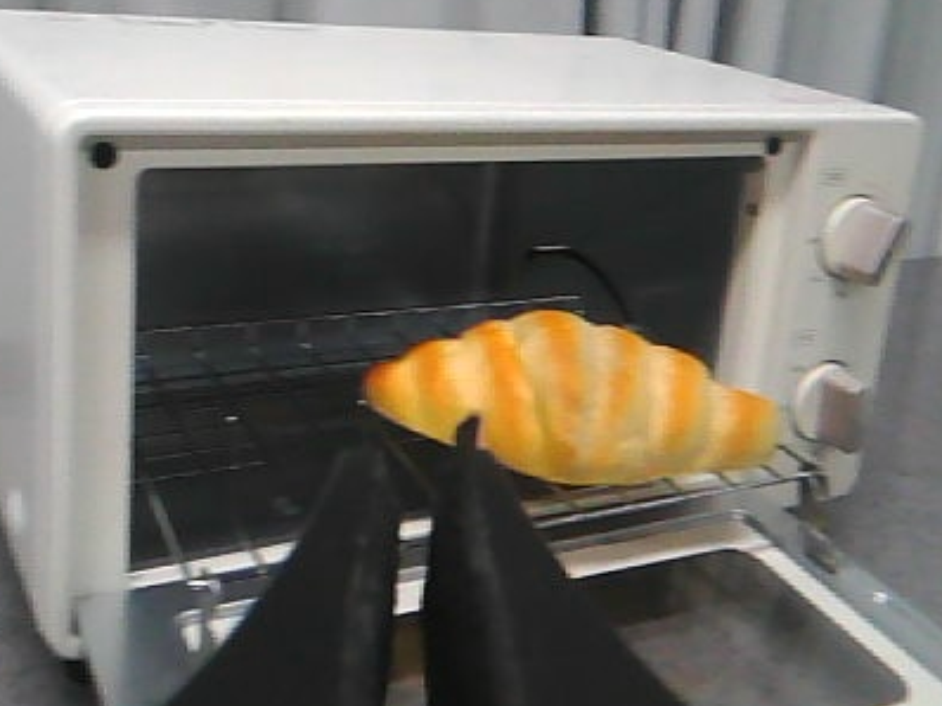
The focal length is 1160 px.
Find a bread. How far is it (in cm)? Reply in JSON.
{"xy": [585, 403], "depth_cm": 39.9}
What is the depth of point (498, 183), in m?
0.624
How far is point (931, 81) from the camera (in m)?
1.009
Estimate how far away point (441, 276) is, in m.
0.625
